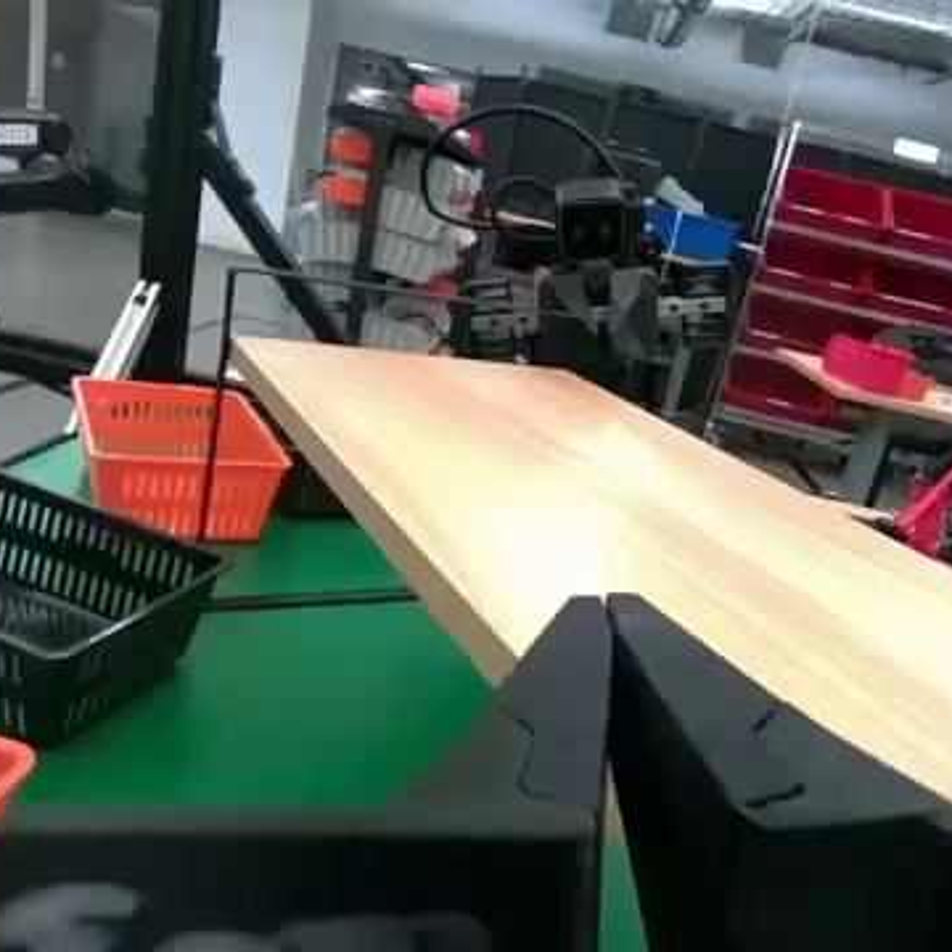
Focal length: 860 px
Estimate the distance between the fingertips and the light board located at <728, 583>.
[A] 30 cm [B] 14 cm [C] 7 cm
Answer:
[B] 14 cm
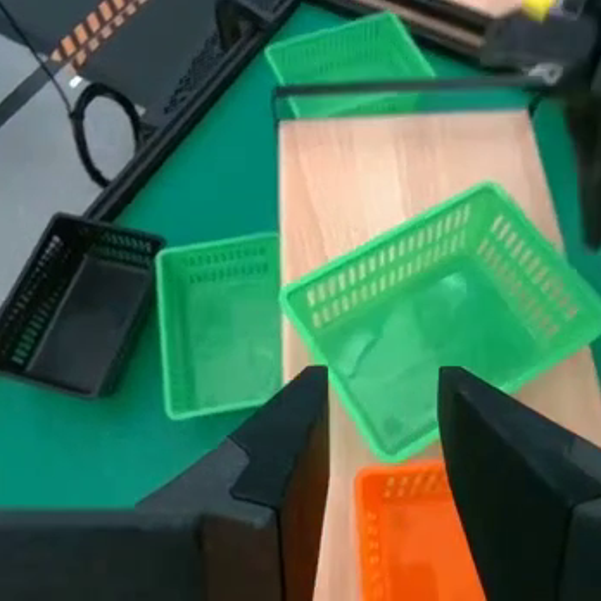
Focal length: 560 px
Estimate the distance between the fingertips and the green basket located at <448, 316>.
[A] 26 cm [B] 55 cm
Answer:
[A] 26 cm
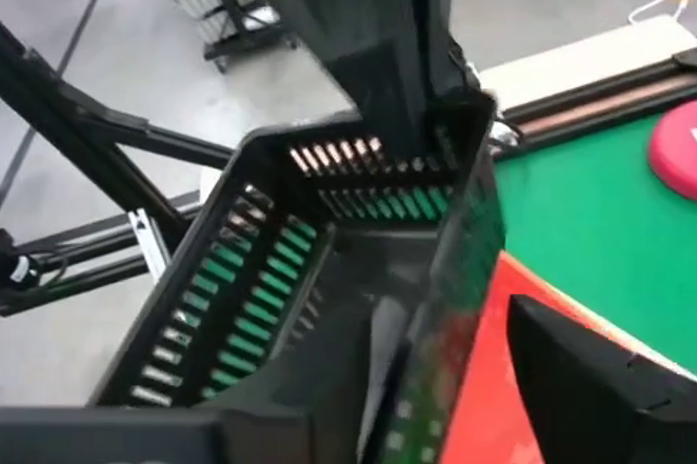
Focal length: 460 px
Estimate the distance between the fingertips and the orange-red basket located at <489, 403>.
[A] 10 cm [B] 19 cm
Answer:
[B] 19 cm
